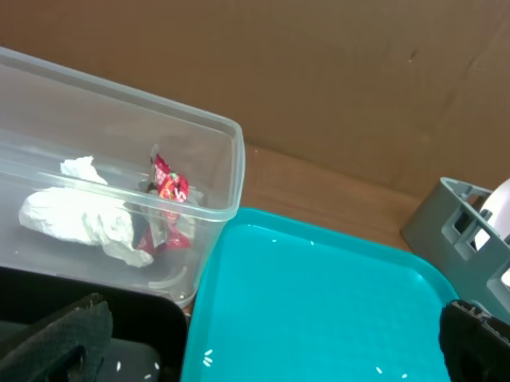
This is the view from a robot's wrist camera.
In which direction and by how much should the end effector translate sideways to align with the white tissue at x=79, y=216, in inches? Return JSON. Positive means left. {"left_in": 6.3}
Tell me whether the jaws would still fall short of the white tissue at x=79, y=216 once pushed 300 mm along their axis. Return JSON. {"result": false}
